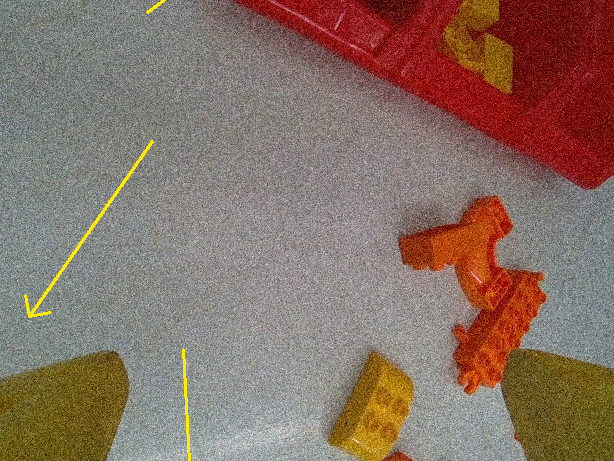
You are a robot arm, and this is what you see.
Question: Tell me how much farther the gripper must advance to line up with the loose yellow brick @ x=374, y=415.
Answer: 85 millimetres

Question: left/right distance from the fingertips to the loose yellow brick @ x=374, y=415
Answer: Right by 38 millimetres

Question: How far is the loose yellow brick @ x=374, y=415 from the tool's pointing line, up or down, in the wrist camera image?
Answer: Down by 125 millimetres

